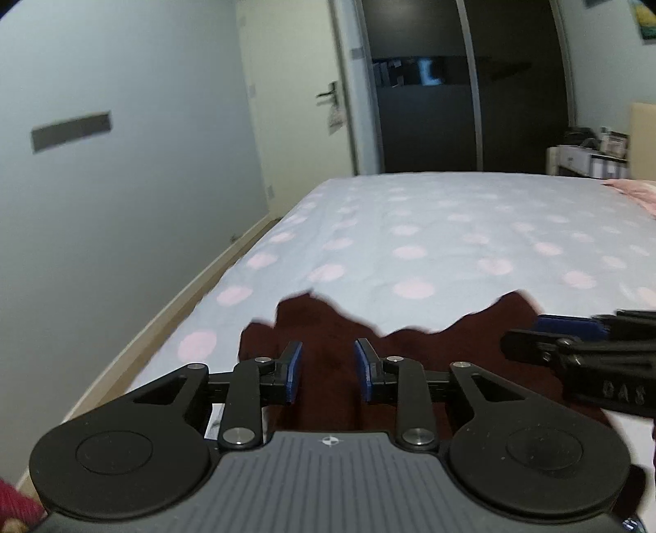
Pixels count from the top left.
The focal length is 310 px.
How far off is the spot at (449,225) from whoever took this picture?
about 74.7 cm
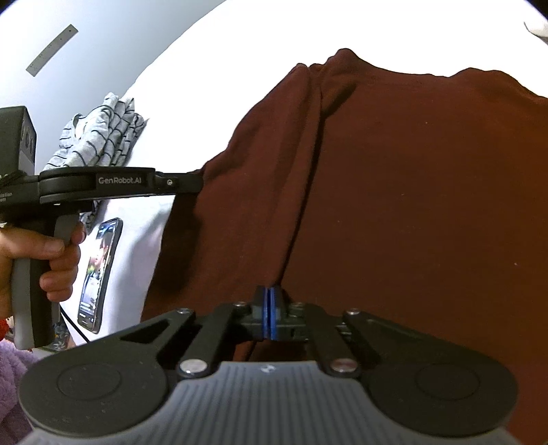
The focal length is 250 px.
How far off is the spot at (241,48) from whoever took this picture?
about 37.5 cm
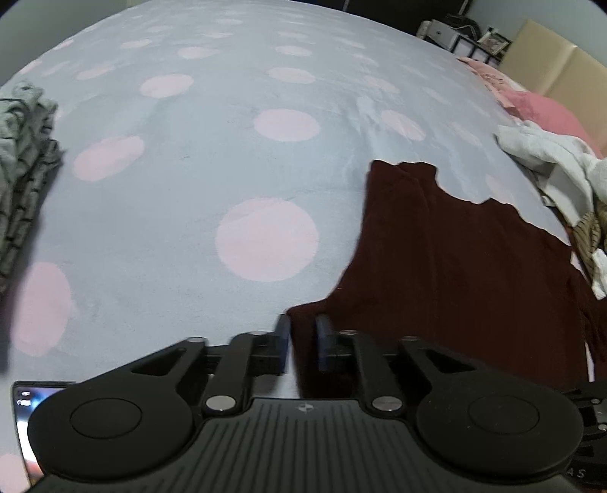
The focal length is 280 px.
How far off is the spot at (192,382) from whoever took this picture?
about 7.1 cm
